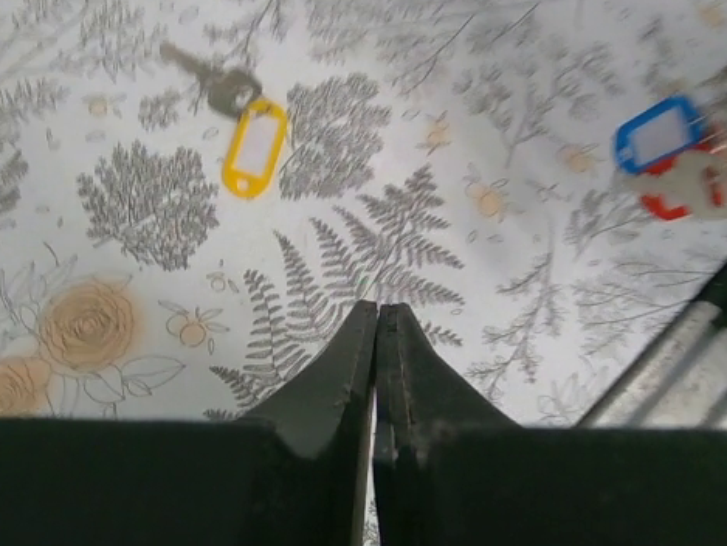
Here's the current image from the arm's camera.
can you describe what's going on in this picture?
a dark gripper points at a pale surface printed with ferns, leaves and flowers. a key with a yellow tag lies toward the upper left, and a blue tag sits near something red at the right edge. there's also a blurry black and white bar-like object at the lower right.

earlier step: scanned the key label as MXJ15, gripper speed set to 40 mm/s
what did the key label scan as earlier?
the key label scanned as MXJ15.

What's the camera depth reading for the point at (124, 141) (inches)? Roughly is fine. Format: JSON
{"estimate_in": 11}

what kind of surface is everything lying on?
a pale surface with a botanical print

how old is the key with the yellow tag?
can't tell from a photo

